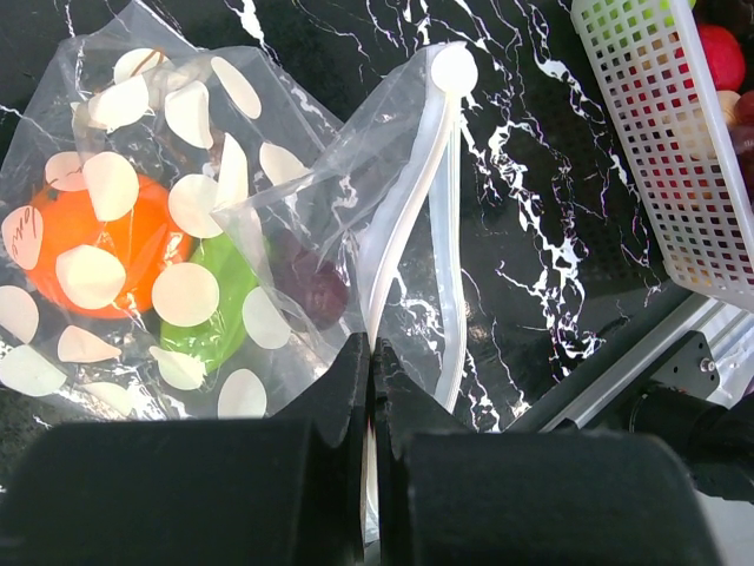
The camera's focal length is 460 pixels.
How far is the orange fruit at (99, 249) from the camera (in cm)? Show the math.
Physical size ≈ 7.1 cm
Opposite edges: (39, 256), (191, 239)
Size in pixels = √((191 − 39)² + (256 − 239)²) = 153 px
Depth = focal length × physical size ÷ size in pixels = 460 × 7.1 ÷ 153 = 21.3 cm
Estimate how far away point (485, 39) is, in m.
0.348
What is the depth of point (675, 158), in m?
0.342
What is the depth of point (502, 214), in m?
0.365
